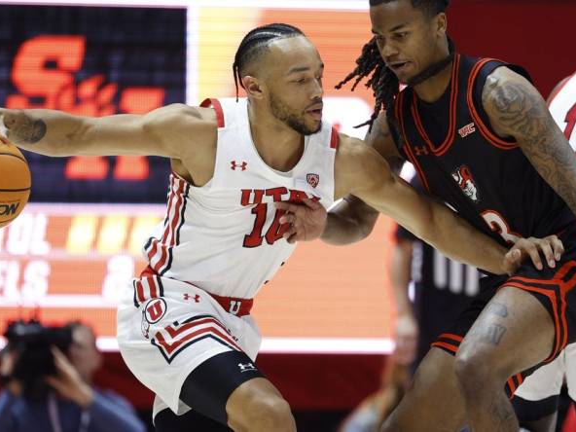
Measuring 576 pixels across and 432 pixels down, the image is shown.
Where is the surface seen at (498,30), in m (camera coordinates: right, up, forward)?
(1.28, 1.12, 15.07)

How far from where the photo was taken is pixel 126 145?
8389 mm

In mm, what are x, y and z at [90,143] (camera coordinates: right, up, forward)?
(-661, 243, 8359)

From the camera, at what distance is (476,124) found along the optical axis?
8423 millimetres

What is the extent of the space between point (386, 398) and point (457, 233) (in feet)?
15.9

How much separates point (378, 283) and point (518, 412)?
16.3 ft

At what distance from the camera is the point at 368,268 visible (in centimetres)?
1452

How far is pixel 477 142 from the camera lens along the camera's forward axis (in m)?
8.45

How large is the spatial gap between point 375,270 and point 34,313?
205cm

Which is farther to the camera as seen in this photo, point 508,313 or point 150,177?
point 150,177

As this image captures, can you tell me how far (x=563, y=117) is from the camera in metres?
9.45

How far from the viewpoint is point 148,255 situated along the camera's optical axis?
8998mm

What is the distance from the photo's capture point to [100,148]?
330 inches

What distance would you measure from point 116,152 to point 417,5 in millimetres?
1149

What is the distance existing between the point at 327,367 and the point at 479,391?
6.70 metres

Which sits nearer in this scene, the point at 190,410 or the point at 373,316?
the point at 190,410

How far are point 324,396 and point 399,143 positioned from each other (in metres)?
5.76

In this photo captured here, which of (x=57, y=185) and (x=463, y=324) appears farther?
(x=57, y=185)

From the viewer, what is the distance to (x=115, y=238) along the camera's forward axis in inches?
554

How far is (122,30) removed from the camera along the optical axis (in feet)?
46.7

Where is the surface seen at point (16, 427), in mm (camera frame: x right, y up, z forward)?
(-1379, -1073, 12640)
